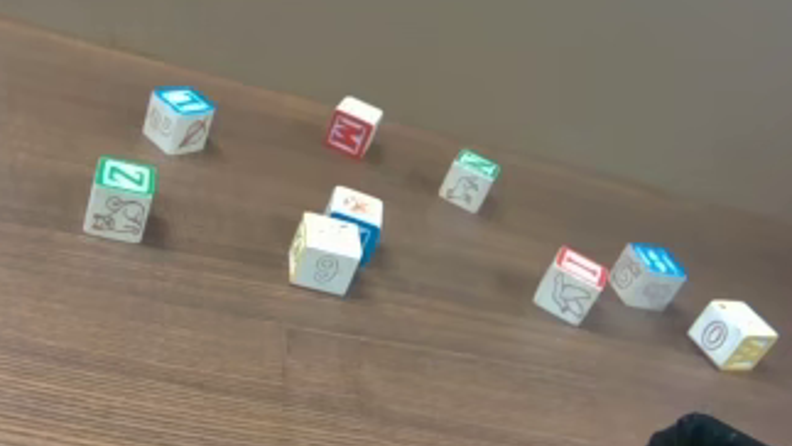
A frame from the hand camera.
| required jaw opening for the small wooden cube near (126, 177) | 30mm |
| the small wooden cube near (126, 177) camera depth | 400mm |
